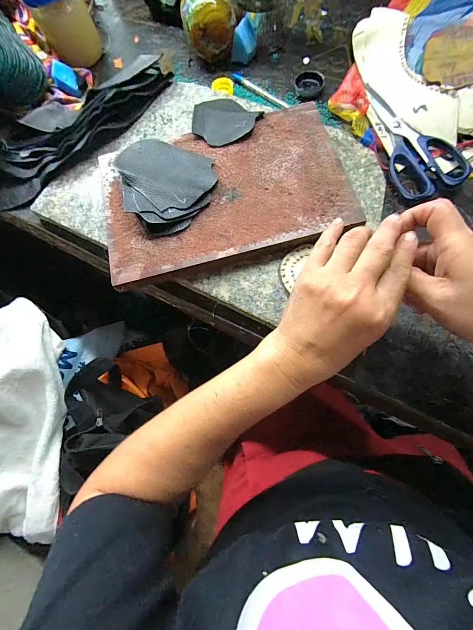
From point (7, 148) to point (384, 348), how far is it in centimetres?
55.4

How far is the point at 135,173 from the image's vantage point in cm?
33.5

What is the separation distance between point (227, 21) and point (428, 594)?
2.117ft

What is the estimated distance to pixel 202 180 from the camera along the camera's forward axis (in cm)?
33.5

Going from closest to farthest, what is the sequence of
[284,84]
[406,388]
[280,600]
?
[280,600] < [406,388] < [284,84]

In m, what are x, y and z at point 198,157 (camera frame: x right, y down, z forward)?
(-0.045, -0.187, 0.352)

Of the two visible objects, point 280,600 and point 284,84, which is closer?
point 280,600

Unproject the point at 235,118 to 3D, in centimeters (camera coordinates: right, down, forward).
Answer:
(-0.1, -24.1, 36.2)

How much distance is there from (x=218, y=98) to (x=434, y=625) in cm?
56.8

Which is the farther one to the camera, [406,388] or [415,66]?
[415,66]

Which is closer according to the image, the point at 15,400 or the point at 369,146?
the point at 369,146

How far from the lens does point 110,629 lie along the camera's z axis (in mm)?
162

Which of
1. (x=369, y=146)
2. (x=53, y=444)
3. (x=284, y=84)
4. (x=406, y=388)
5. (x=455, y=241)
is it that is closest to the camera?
(x=455, y=241)

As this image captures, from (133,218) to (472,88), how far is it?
1.421ft

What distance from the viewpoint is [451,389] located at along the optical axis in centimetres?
30.0

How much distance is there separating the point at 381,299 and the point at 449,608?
0.668 ft

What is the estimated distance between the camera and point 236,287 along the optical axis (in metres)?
0.328

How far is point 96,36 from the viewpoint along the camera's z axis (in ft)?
1.523

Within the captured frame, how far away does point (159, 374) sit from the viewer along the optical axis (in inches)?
20.84

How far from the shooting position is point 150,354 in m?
0.541

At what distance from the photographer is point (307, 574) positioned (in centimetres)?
21.3

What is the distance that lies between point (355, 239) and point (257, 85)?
36.0 cm

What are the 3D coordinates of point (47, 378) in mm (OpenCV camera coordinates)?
(-301, 102, 472)
